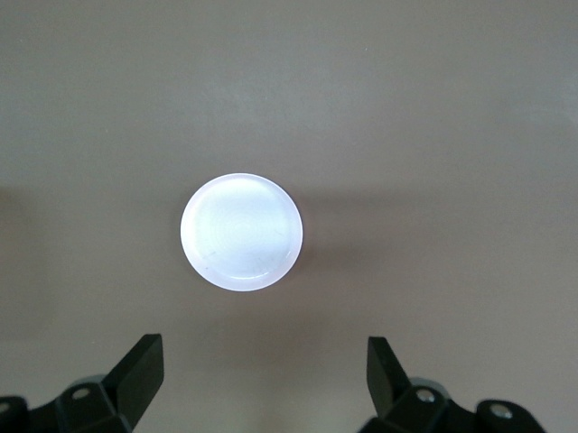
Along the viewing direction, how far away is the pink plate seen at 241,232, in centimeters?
Somewhere near 54.3 cm.

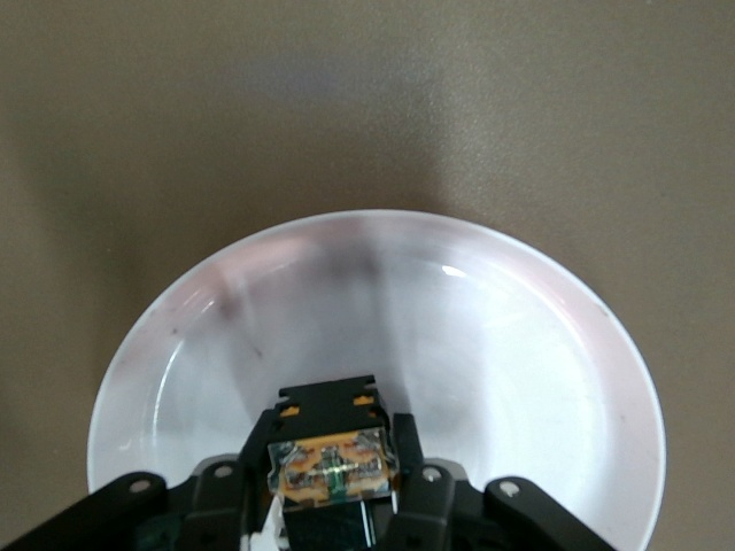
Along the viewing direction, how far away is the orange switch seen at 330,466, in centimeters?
Somewhere near 12.4 cm.

